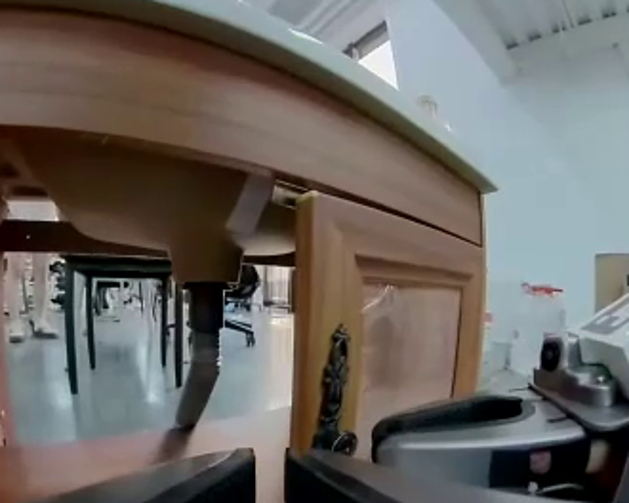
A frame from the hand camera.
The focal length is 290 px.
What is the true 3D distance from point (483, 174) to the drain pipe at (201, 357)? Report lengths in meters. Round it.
0.39 m
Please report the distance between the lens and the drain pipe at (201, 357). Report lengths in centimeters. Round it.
29 cm
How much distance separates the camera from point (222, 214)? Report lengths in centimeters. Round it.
23 cm
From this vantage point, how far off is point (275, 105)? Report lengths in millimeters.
169 mm
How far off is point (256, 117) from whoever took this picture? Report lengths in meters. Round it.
0.16 m
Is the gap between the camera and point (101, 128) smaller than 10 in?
yep
